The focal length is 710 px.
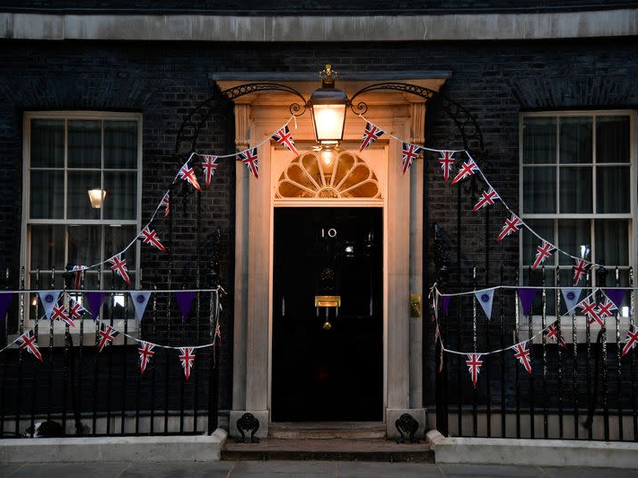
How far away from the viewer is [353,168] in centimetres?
773

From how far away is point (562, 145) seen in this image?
7651 millimetres

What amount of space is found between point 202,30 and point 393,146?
2.35 meters

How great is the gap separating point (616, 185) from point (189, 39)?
4817 millimetres

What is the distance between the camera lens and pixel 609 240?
7.63m

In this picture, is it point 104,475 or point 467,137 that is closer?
point 104,475

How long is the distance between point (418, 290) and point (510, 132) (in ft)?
6.32

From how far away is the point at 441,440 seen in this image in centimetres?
654

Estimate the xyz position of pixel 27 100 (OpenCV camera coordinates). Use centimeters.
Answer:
(-308, -146, 749)

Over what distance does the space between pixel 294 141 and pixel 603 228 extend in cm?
346

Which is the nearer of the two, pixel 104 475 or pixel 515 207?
pixel 104 475

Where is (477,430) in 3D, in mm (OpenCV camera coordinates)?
(1631, 1972, 7266)

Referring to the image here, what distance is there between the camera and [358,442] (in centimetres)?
713

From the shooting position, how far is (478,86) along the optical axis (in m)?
7.47

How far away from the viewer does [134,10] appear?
749 cm

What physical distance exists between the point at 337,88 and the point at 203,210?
1901mm

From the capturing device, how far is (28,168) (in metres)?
7.65

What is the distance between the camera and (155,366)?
738 centimetres

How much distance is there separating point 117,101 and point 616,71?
526 cm

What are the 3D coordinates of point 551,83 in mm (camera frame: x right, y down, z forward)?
(2443, -1632, 7437)
